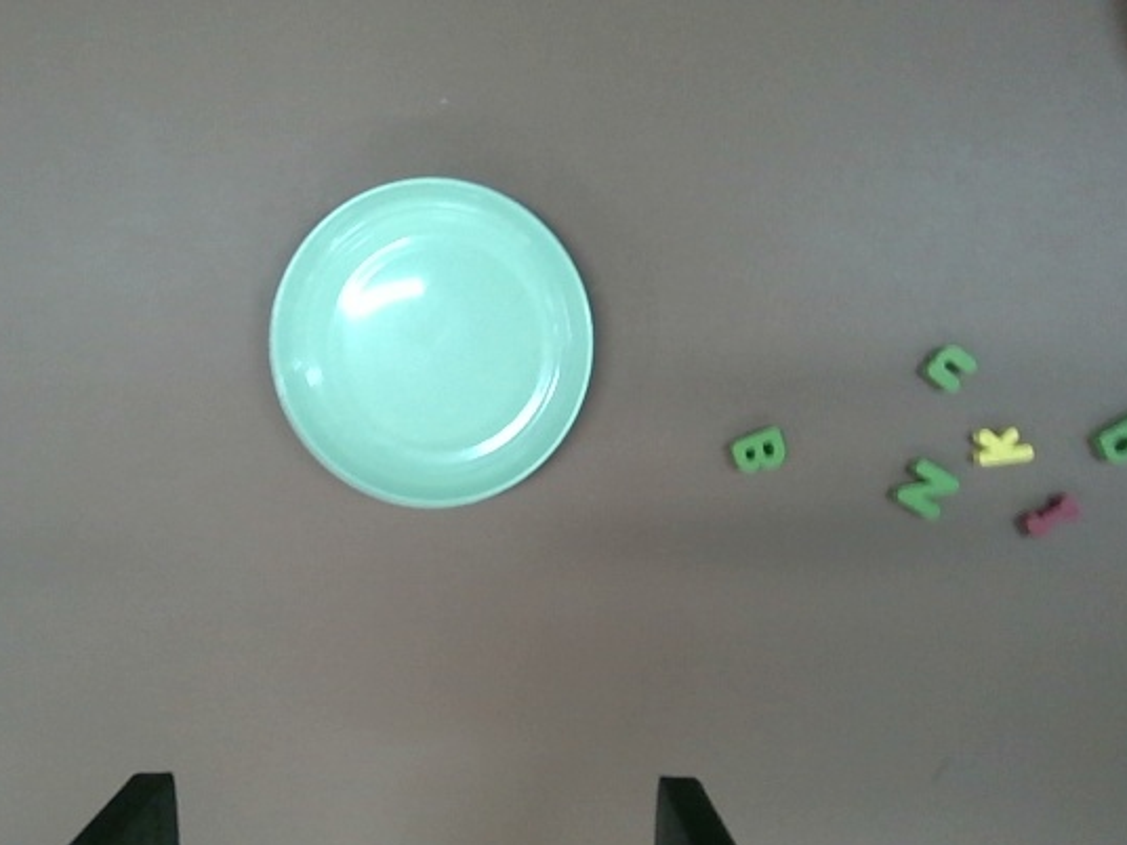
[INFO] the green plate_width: 8 in.
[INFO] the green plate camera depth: 20 in.
